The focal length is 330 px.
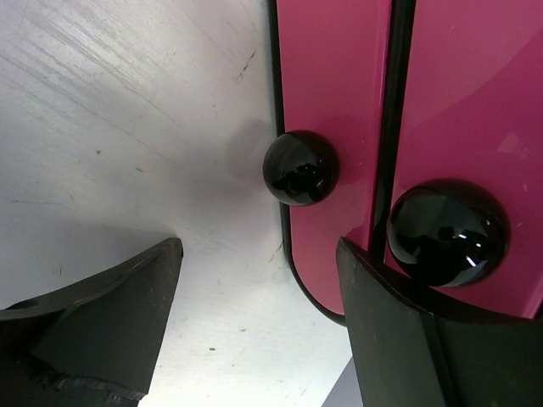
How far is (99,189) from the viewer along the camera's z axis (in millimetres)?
119

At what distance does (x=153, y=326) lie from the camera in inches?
4.55

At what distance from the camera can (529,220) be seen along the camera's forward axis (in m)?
0.082

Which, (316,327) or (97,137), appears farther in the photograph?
(316,327)

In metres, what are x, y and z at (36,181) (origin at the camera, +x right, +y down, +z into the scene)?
(-0.075, -0.009, 0.105)

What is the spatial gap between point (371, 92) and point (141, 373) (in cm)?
11.5

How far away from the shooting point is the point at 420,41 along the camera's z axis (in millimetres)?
86

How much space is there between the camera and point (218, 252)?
16.6 centimetres

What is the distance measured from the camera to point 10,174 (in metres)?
0.100

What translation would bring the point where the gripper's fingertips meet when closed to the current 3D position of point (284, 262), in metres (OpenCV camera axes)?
(0.014, 0.016, 0.055)

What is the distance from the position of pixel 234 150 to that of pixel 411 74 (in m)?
0.081

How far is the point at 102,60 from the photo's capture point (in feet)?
0.341

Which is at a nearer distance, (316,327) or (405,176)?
(405,176)

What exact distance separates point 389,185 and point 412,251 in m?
0.032

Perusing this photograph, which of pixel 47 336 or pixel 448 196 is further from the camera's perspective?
pixel 448 196

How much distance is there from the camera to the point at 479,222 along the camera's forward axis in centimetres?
8.2

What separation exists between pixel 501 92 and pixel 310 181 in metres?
0.063

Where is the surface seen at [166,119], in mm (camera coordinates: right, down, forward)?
(-39, -33, 124)

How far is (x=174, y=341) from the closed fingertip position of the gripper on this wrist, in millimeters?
72

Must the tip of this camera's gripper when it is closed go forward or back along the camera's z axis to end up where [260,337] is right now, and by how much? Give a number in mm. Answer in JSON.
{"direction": "forward", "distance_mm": 69}

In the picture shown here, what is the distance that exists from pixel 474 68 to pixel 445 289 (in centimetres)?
6.7

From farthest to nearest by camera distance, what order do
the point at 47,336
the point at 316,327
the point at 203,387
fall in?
the point at 316,327 > the point at 203,387 > the point at 47,336

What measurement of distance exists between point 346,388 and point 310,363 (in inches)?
5.32

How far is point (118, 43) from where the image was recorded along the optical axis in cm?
10.5

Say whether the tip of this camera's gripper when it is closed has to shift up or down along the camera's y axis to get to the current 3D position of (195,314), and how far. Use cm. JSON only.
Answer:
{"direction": "down", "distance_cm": 3.9}

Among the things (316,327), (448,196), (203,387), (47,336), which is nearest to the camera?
(47,336)

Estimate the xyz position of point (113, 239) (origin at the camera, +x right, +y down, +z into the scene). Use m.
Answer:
(-0.062, 0.012, 0.129)
